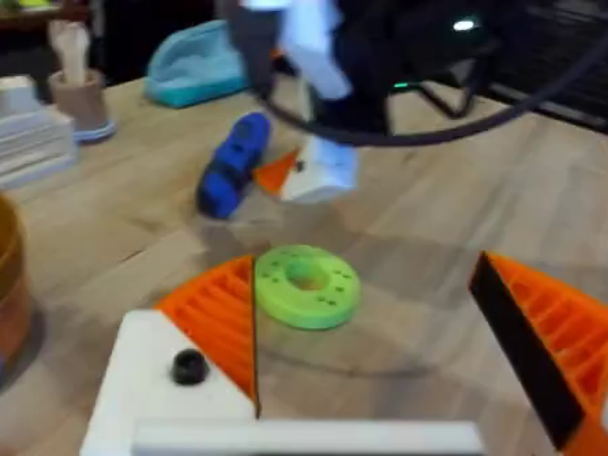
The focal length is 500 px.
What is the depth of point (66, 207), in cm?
48.8
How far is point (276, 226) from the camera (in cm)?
49.8
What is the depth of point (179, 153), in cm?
60.0
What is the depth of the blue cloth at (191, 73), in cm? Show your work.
True span ≈ 9.7 cm
Edges: (178, 32), (201, 101)
Apparent span = √((201 - 178)² + (101 - 32)²) = 73 px
Depth = focal length × true span / apparent span = 500 × 9.7 / 73 = 66.4 cm
